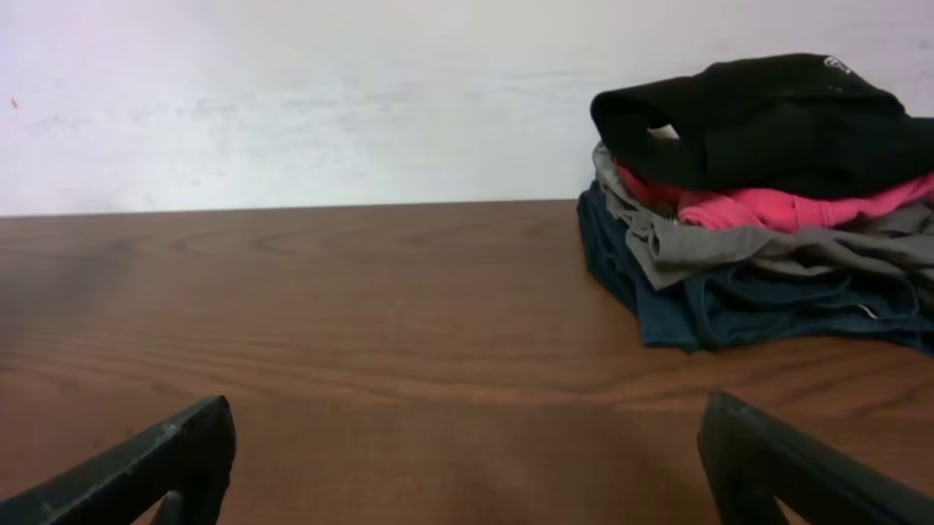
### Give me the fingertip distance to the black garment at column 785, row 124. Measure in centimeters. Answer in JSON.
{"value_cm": 35.3}

